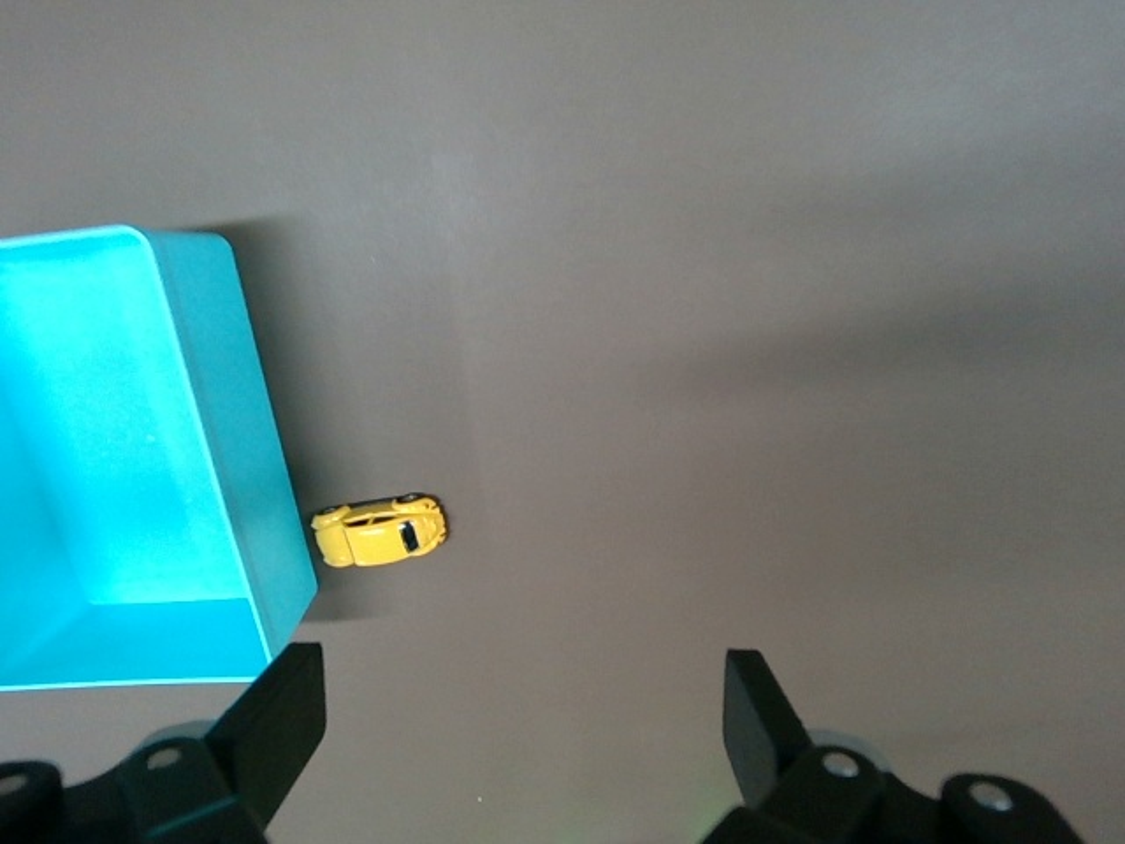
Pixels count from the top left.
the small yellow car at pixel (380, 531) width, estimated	52 millimeters
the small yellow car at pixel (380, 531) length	104 millimeters
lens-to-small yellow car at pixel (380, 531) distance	520 millimeters
